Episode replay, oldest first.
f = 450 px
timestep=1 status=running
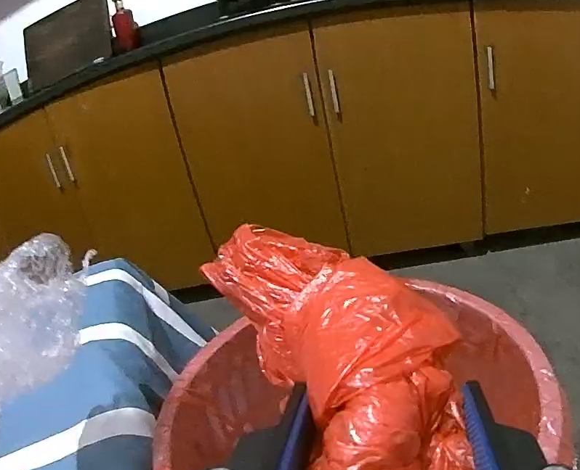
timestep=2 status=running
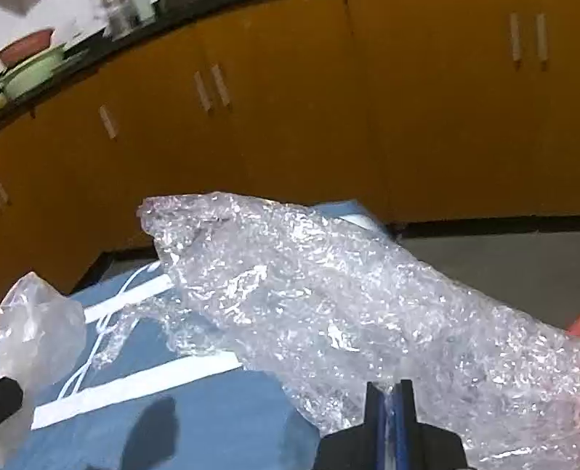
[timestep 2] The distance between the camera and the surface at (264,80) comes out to 41.6 inches.
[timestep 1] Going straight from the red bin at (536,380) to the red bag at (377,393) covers 7.9 inches.
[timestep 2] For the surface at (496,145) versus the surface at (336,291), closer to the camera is the surface at (336,291).
